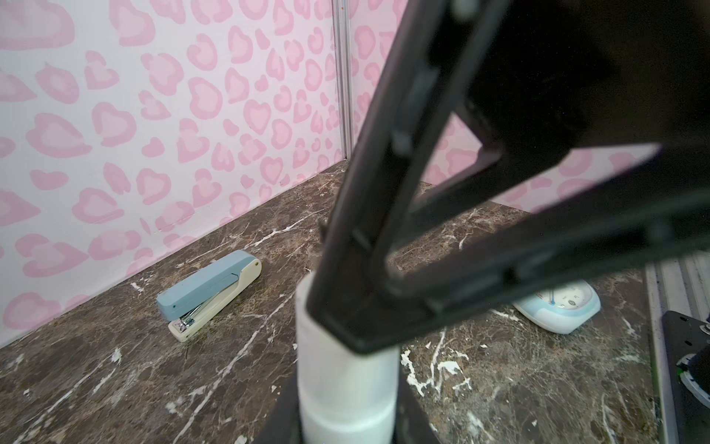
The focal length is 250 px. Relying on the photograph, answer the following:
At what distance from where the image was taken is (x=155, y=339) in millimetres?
365

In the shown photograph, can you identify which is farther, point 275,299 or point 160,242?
point 160,242

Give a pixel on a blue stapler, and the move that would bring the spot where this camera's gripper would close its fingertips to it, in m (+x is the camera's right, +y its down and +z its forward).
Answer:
(209, 294), offset (-0.202, 0.051, 0.278)

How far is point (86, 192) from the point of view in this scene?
419 mm

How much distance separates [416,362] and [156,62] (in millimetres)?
616

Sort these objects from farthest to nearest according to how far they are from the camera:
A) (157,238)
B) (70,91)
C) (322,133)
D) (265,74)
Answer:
(322,133), (265,74), (157,238), (70,91)

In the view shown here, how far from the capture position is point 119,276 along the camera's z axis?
473 mm

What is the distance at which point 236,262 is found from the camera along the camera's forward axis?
0.404 m

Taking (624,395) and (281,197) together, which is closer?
(624,395)

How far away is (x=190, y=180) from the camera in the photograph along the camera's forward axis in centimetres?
53.3

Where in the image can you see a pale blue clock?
(557, 307)

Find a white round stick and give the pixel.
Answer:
[346,384]

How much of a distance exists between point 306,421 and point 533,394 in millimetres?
338

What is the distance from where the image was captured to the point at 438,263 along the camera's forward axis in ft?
0.148

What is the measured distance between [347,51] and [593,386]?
0.807 metres

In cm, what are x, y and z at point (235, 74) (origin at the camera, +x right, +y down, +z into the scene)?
(-23.9, -29.7, 53.8)

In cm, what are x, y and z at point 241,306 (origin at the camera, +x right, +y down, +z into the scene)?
(-16.7, 12.7, 39.9)

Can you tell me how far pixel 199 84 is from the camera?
494 millimetres

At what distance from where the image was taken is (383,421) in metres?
0.060

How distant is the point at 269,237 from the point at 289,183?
0.797 ft
